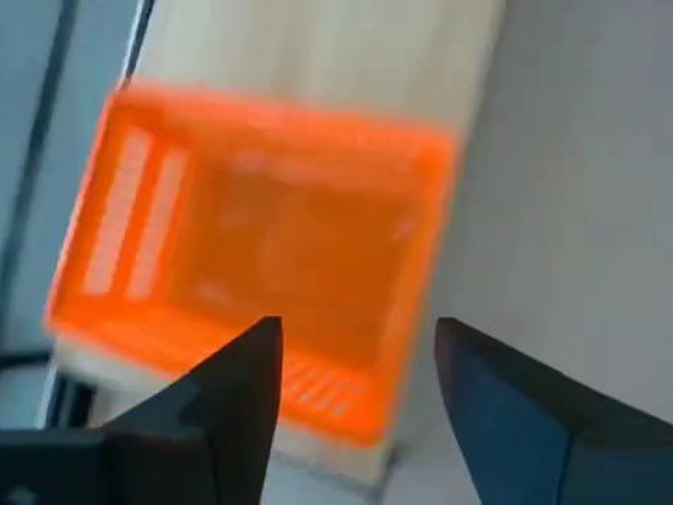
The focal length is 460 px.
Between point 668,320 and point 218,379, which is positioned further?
point 668,320

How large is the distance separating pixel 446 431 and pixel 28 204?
1.425 metres

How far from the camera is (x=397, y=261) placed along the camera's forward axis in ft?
0.731

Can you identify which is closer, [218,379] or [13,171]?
[218,379]

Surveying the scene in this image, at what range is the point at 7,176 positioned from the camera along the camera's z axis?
1.353m

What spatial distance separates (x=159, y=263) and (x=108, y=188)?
2.14 inches

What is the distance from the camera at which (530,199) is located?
249 mm

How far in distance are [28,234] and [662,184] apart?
4.825ft

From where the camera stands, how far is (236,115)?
7.64 inches

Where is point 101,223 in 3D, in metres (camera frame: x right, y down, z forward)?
(-0.107, -0.013, 0.202)

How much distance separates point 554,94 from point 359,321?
16.4cm

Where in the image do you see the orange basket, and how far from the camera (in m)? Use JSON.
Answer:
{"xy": [260, 260], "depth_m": 0.242}

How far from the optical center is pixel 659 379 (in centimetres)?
22.6

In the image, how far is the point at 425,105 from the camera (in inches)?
8.84

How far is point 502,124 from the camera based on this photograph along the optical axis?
0.257 m

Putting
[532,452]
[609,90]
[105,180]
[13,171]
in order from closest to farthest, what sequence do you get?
[532,452], [105,180], [609,90], [13,171]

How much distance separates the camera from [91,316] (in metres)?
0.205

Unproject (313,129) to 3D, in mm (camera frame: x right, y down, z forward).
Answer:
(-10, -50, 186)
